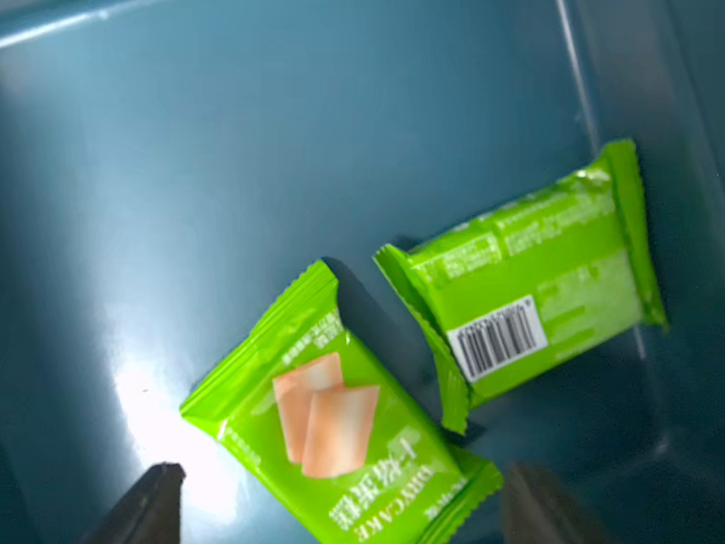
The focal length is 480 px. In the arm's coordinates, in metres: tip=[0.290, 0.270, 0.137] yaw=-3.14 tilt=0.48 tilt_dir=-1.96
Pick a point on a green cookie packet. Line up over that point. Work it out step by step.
Green cookie packet: at (303, 403)
Spot straight below the gripper: (307, 416)
Gap right in the image ≈ -0.002 m
Gap up in the image ≈ 0.003 m
Image right, in the arm's axes = (cos(yaw), sin(yaw)) = (cos(-3.14), sin(-3.14)) = (-1.000, -0.002)
Image up, in the arm's axes = (-sin(yaw), cos(yaw)) = (0.002, -1.000)
Move = gap right × image right + gap up × image up = -0.002 × (-1.000, -0.002) + 0.003 × (0.002, -1.000) = (0.002, -0.003) m
Target = tip + move = (0.290, 0.270) + (0.002, -0.003) = (0.292, 0.267) m
Length of the move = √(0.002² + (-0.003)²) = 0.004 m
Lined up before moving (within 0.02 m)? 0.004 < 0.02, so yes
